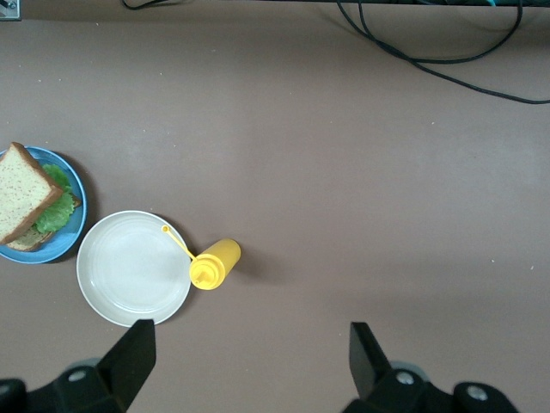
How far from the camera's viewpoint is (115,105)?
0.566 m

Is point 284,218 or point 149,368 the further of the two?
point 284,218

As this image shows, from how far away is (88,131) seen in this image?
572 millimetres

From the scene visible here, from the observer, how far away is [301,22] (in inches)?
21.41

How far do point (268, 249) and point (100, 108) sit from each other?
1.239ft

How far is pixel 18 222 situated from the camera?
0.506 meters

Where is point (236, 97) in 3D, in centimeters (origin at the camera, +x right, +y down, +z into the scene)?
(-6.7, -18.4, 55.5)

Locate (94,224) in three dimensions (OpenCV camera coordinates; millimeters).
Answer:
(-321, 28, 580)

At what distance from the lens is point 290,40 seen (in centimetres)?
54.6

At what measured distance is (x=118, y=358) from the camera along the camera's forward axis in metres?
0.117

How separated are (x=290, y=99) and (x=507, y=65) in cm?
35.5

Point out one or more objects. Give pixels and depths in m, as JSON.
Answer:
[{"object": "sandwich", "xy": [25, 191], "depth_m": 0.506}]

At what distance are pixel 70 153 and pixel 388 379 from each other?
0.634 metres

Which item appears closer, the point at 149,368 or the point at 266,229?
the point at 149,368

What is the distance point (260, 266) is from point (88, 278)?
0.974ft

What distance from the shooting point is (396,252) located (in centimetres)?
55.6

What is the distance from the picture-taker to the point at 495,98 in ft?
1.761

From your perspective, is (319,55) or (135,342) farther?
(319,55)
